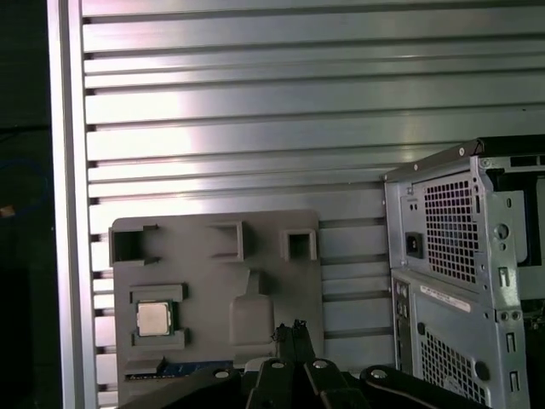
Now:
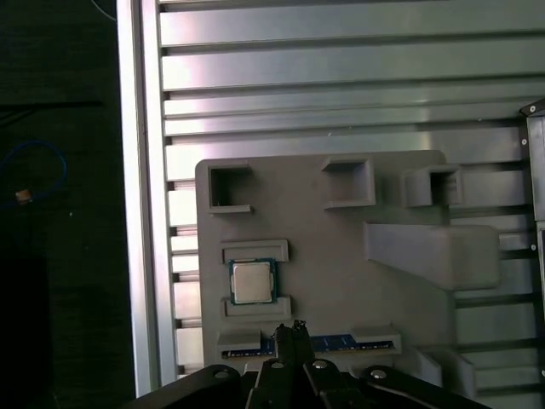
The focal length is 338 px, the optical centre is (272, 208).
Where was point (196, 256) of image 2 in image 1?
[113, 296]
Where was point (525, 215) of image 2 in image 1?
[387, 262]
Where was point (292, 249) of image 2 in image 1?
[188, 290]
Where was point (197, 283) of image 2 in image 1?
[113, 318]
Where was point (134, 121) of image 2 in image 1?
[63, 185]
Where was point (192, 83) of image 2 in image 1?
[112, 155]
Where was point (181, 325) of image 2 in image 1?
[103, 351]
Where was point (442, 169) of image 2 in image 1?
[298, 232]
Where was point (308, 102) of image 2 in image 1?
[206, 169]
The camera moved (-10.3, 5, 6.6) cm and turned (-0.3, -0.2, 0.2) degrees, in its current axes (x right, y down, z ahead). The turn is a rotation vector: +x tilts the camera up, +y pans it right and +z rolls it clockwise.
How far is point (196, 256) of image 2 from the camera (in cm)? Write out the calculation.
Match in image 1: (113, 296)
Lens distortion: small
Without the rotation = (113, 296) rotated by (0.3, 0.2, -0.2) degrees = (115, 295)
Parallax in x = 115 - 196 = -81 px
Pixels from centre = 115 - 272 = -157 px
Depth = (focal length * move right - pixels from centre * move ahead) / parallax = (338 * (-10.3) - (-157) * 6.6) / (-81) = (-3481.4 - (-1036.2)) / (-81) = -2445.2 / (-81) = 30.2 cm
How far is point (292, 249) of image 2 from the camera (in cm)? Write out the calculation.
Match in image 1: (188, 290)
Lens distortion: small
Without the rotation = (188, 290) rotated by (0.3, 0.2, -0.2) degrees = (190, 288)
Parallax in x = 190 - 292 = -102 px
Pixels from centre = 190 - 272 = -82 px
Depth = (focal length * move right - pixels from centre * move ahead) / parallax = (338 * (-10.3) - (-82) * 6.6) / (-102) = (-3481.4 - (-541.2)) / (-102) = -2940.2 / (-102) = 28.8 cm
